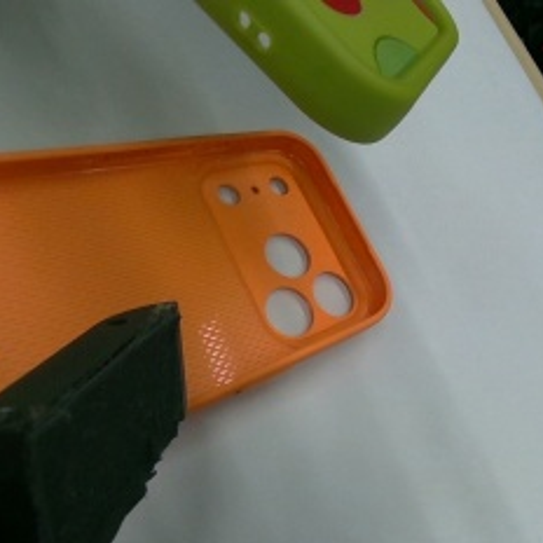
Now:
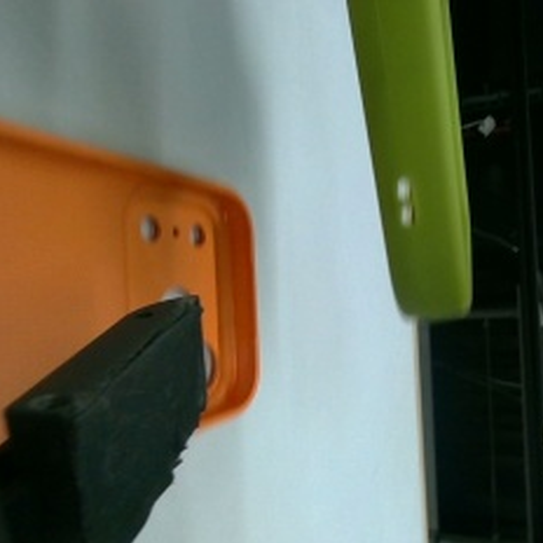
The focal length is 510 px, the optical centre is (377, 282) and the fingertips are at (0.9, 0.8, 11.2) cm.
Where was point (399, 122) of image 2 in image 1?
out of view
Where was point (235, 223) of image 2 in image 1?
[310, 165]
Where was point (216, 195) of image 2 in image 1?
[278, 146]
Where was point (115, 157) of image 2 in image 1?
[162, 146]
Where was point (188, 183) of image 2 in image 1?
[245, 144]
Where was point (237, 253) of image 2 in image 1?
[325, 191]
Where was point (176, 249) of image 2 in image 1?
[263, 203]
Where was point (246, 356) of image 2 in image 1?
[374, 276]
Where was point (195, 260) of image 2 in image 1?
[287, 207]
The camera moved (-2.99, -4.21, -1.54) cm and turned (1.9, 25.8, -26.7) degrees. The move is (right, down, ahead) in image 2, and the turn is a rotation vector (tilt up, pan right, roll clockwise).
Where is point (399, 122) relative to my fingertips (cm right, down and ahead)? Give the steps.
Match in image 1: out of view, so can't triangulate
Estimated depth ≈ 8.6 cm
Right of the camera = (x - centre x) * depth / focal length = (399 - 377) * 8.6 / 510 = 0.4 cm
Down from the camera = (y - centre y) * depth / focal length = (122 - 282) * 8.6 / 510 = -2.7 cm
From the fingertips = (right, down, depth) - fingertips = (0.4, -2.7, 8.6) - (0.9, 0.8, 11.2) = (-0.5, -3.5, -2.6) cm
Is that point where the fingertips would close? no
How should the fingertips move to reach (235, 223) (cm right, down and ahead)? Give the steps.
Match in image 1: (310, 165)
Lens distortion: small
With the camera's turn undone = (310, 165) rotated by (-1.9, -25.8, 26.7) degrees = (125, 88)
Disparity in y = 88 - 223 = -135 px
Pixels from centre = 88 - 282 = -194 px
Depth = (focal length * move down - pixels from centre * move ahead) / disparity = (510 * (-4.21) - (-194) * (-1.54)) / (-135) = (-2147.1 - 298.76) / (-135) = -2445.86 / (-135) = 18.1 cm
Right of the camera = (x - centre x) * depth / focal length = (235 - 377) * 18.1 / 510 = -5.0 cm
Down from the camera = (y - centre y) * depth / focal length = (223 - 282) * 18.1 / 510 = -2.1 cm
From the fingertips = (right, down, depth) - fingertips = (-5.0, -2.1, 18.1) - (0.9, 0.8, 11.2) = (-5.9, -2.9, 6.9) cm
Is that point where the fingertips would close? no
